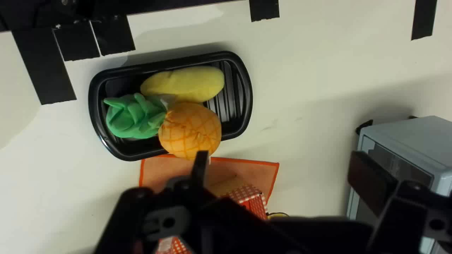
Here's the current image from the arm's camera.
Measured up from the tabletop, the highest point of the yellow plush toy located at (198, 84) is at 6 centimetres.
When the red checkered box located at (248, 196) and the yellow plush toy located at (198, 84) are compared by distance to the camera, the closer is the yellow plush toy.
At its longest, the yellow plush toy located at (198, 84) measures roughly 12 centimetres.
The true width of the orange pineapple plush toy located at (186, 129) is 9 centimetres.
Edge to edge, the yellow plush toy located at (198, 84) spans 5 centimetres.
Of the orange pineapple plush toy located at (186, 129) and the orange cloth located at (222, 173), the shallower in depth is the orange pineapple plush toy.
